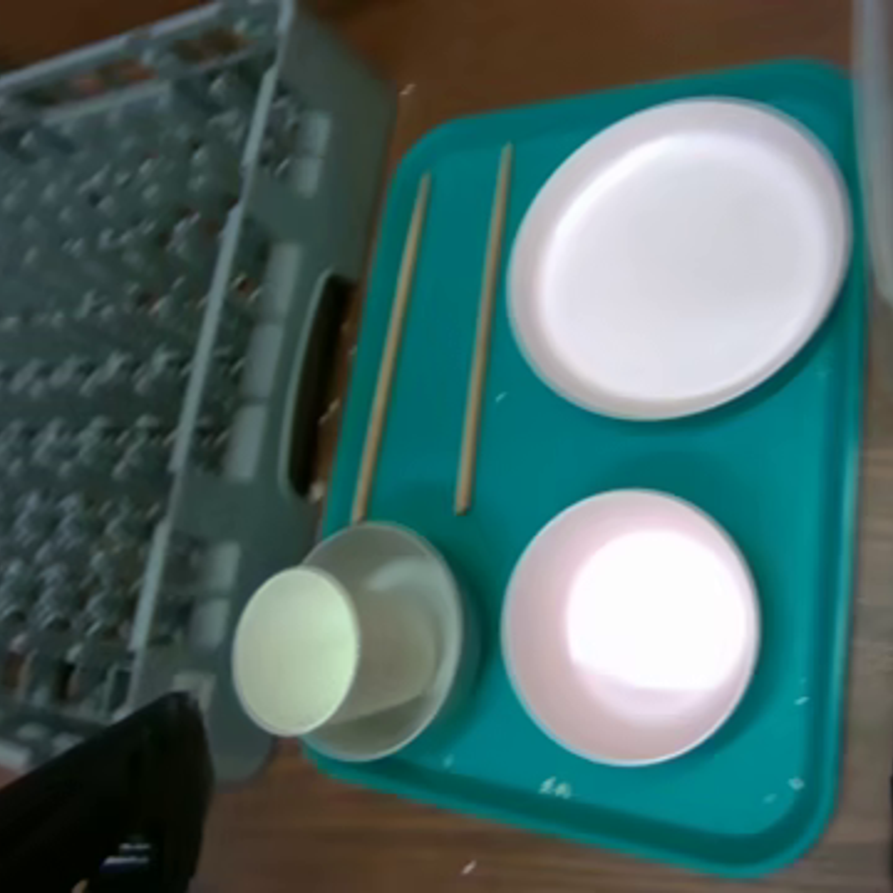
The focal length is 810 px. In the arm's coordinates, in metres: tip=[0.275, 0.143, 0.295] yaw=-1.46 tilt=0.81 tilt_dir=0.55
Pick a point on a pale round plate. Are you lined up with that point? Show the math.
Pale round plate: at (685, 234)
Spot straight below the gripper: (822, 697)
Offset right in the picture ~ -0.051 m
Offset up in the picture ~ 0.244 m
Picture right, in the arm's axes = (cos(yaw), sin(yaw)) = (cos(-1.46), sin(-1.46)) = (0.111, -0.994)
Picture up, in the arm's axes = (-sin(yaw), cos(yaw)) = (0.994, 0.111)
Move = offset right * picture right + offset up * picture up = -0.051 * (0.111, -0.994) + 0.244 * (0.994, 0.111) = (0.237, 0.078) m
New position = tip + move = (0.275, 0.143) + (0.237, 0.078) = (0.512, 0.221) m
Distance to move = sqrt(0.237**2 + 0.078**2) = 0.250 m
Lined up (within 0.02 m)? 0.250 >= 0.02, so no
